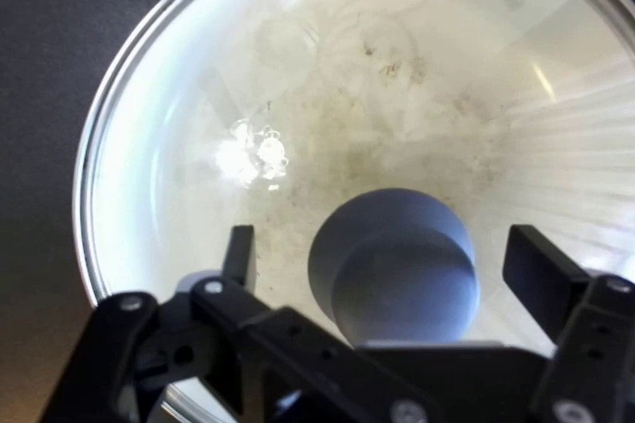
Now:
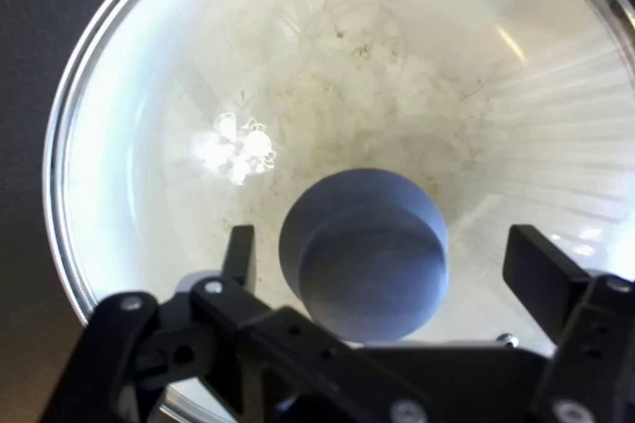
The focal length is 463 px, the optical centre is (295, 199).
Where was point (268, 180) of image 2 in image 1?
[287, 190]
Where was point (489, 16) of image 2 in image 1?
[516, 42]
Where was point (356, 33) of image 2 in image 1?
[385, 51]
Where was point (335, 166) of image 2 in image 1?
[354, 180]
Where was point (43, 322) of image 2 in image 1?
[48, 321]
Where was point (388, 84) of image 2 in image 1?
[412, 102]
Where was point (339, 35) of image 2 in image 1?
[369, 52]
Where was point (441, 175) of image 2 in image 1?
[458, 195]
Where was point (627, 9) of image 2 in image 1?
out of view
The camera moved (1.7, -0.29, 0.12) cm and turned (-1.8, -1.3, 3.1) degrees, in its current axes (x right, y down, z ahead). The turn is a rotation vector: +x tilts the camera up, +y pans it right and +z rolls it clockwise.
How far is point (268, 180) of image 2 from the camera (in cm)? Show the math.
Match in image 1: (287, 190)
Lens distortion: small
Without the rotation = (287, 190) rotated by (1.8, 1.3, -3.1) degrees = (297, 176)
Disparity in x = 297 - 268 = 29 px
Pixels from centre = 297 - 295 = 2 px
Depth = (focal length * move right - pixels from centre * move ahead) / disparity = (463 * 1.7 - 2 * 0.12) / 29 = (787.1 - 0.24) / 29 = 786.86 / 29 = 27.1 cm
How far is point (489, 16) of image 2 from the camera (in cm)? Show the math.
Match in image 1: (516, 42)
Lens distortion: small
Without the rotation = (516, 42) rotated by (1.8, 1.3, -3.1) degrees = (522, 11)
Disparity in x = 522 - 489 = 33 px
Pixels from centre = 522 - 295 = 227 px
Depth = (focal length * move right - pixels from centre * move ahead) / disparity = (463 * 1.7 - 227 * 0.12) / 33 = (787.1 - 27.24) / 33 = 759.86 / 33 = 23.0 cm
